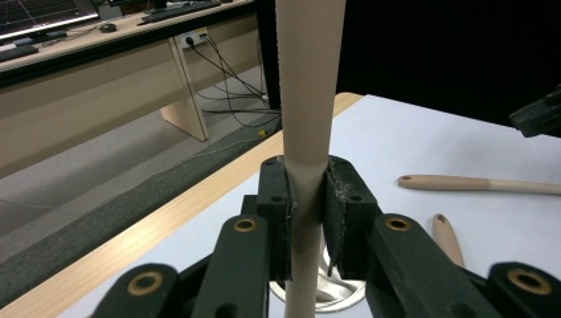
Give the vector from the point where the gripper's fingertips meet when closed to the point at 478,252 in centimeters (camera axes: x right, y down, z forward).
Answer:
(22.5, 10.3, 22.4)

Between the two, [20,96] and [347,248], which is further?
[20,96]

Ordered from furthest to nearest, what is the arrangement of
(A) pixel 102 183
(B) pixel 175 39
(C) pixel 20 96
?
(A) pixel 102 183
(B) pixel 175 39
(C) pixel 20 96

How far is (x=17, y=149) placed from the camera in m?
1.237

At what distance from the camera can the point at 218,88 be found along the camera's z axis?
2469 mm

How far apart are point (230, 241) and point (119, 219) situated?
1.589 meters

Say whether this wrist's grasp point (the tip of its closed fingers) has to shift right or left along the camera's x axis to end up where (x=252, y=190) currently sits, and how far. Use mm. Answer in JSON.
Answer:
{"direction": "left", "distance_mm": 56}

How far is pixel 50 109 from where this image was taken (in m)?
1.268

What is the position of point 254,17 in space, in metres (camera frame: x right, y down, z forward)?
(-0.165, -0.907, 1.836)

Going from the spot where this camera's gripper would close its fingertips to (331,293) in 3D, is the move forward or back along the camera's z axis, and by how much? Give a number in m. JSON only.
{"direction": "forward", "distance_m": 0.200}

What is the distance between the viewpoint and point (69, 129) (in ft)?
4.407

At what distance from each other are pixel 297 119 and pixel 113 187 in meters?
1.829

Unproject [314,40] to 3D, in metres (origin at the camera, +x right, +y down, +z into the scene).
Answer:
(0.008, -0.029, 0.069)

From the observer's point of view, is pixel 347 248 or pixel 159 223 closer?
pixel 347 248

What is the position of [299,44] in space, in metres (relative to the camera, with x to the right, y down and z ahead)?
(0.005, -0.028, 0.070)

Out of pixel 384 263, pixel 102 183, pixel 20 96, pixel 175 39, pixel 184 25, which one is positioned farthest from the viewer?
pixel 102 183

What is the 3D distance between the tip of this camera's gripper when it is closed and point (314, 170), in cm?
2.2

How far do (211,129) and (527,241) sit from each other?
1.894 m

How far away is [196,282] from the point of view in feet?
0.225

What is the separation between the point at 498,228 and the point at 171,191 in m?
1.471

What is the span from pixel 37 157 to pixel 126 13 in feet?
3.349

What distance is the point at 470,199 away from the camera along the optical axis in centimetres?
40.2

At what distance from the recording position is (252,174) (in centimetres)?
53.3

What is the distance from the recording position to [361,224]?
0.259ft

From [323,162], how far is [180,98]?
1.751 metres

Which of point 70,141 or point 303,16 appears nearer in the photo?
point 303,16

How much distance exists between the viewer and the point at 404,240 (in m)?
0.066
